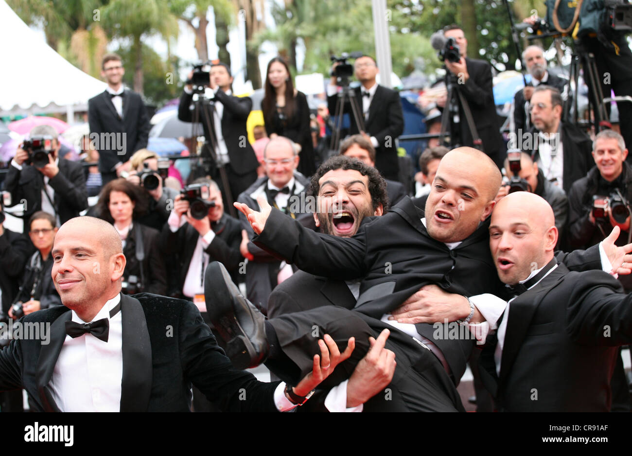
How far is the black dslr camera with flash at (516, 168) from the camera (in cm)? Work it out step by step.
Edges: (517, 148), (519, 191)
Physical span ≈ 32.3 cm
Span in pixels = √((519 − 517)² + (191 − 148)²) = 43 px
Focal length ≈ 770 px
Depth = focal length × physical span ÷ span in pixels = 770 × 32.3 ÷ 43 = 578.4 cm
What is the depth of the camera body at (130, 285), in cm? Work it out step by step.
Edges: (121, 287), (142, 287)
Physical span ≈ 16.4 cm
Span in pixels = 142 − 121 = 21 px
Depth = focal length × physical span ÷ span in pixels = 770 × 16.4 ÷ 21 = 601.3 cm
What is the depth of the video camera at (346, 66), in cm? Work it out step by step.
Edges: (331, 56), (362, 56)
Physical span ≈ 30.1 cm
Span in pixels = 362 − 331 = 31 px
Depth = focal length × physical span ÷ span in pixels = 770 × 30.1 ÷ 31 = 747.6 cm
